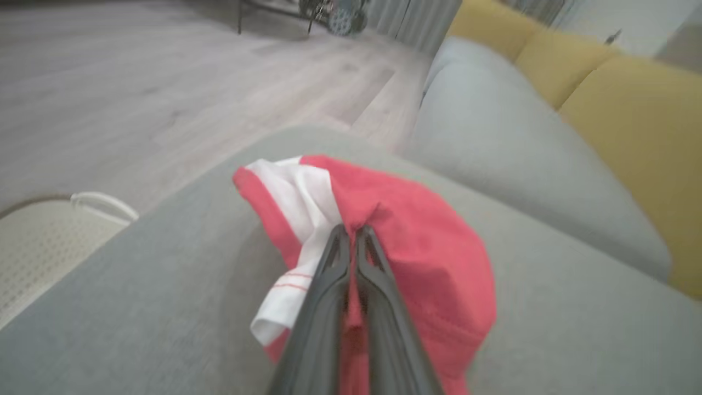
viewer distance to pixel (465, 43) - 1.92 metres
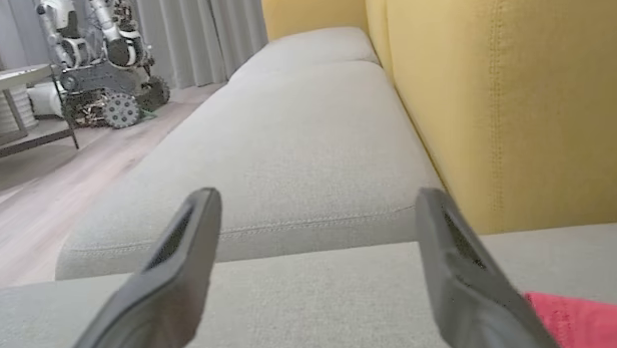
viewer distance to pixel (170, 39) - 3.76 metres
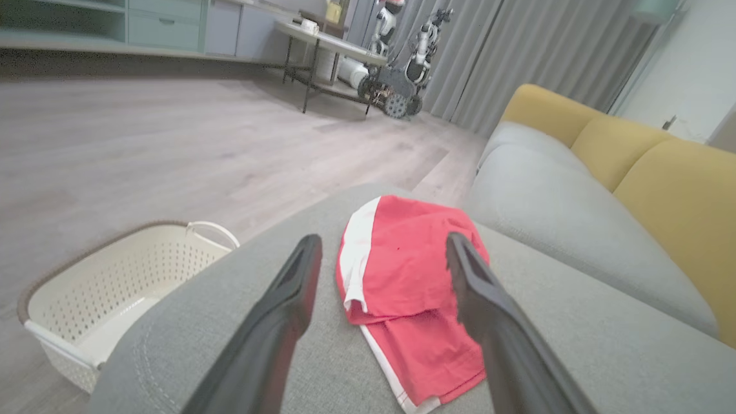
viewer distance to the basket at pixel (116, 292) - 0.61 metres
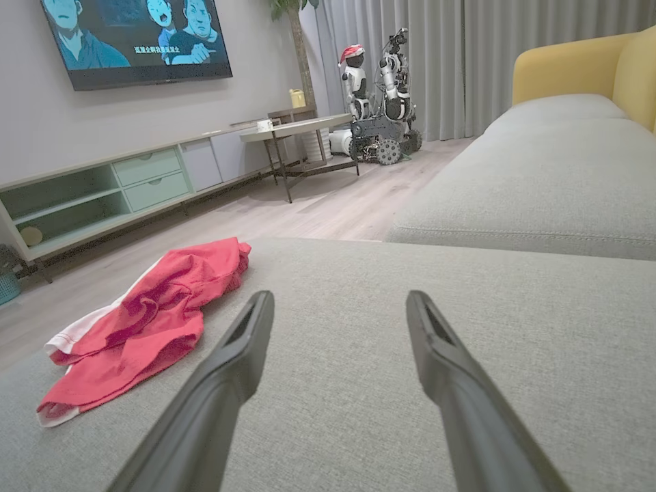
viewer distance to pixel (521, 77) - 2.41 metres
